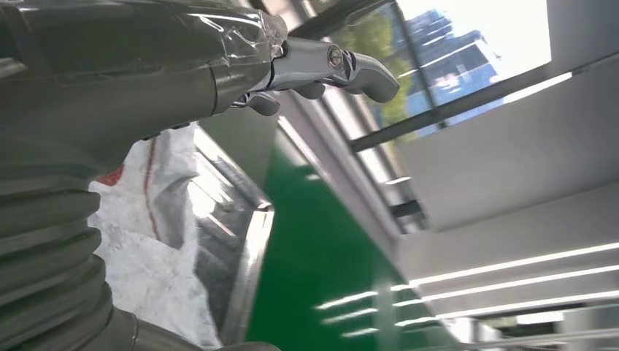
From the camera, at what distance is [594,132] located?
2.472 m

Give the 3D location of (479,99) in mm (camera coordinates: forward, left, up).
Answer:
(2588, -1397, 645)

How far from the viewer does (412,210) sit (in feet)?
10.997

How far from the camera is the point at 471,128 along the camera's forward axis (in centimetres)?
261.5

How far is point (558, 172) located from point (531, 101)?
2.399 feet

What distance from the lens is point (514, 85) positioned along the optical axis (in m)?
2.472

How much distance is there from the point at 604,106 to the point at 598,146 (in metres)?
0.349

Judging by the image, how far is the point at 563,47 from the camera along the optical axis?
2222mm

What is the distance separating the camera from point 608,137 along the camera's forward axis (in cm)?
248.1

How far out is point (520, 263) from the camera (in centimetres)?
266.9

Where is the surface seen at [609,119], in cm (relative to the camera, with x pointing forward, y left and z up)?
(240.4, -230.7, 44.4)

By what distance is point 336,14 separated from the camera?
2.391 metres

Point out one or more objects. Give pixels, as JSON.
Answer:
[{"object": "white parcel", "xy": [146, 242]}]
